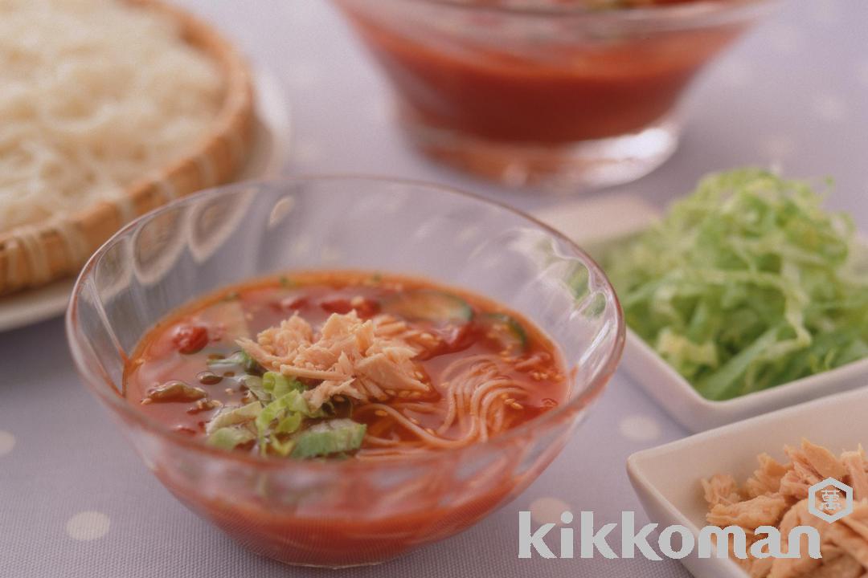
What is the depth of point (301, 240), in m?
0.498
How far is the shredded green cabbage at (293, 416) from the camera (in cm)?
46.2
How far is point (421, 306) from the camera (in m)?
0.519
